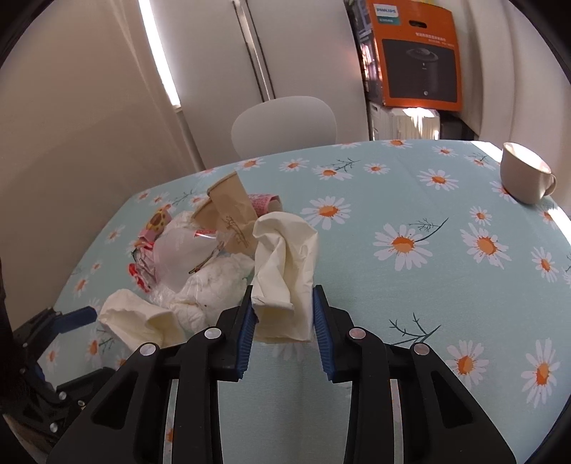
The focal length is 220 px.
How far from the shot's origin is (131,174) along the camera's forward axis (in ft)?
1.77

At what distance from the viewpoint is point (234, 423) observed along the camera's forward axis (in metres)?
0.11

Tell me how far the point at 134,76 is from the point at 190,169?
52.5 cm

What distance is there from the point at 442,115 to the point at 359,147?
84.9 centimetres

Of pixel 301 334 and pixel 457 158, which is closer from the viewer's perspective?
pixel 301 334

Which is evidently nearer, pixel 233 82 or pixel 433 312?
pixel 433 312

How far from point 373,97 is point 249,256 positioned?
1034mm

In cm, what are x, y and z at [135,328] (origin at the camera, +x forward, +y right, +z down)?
(14.6, -12.3, 7.7)

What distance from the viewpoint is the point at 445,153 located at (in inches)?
12.22

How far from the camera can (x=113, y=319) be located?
0.15m

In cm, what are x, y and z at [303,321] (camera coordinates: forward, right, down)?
(11.3, 1.3, 4.5)

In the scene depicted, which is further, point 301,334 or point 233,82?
point 233,82

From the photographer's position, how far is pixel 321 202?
0.905 ft

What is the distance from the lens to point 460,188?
0.758ft

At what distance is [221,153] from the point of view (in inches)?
47.65

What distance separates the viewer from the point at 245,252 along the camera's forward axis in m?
0.22

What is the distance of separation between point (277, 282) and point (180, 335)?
10.3 cm
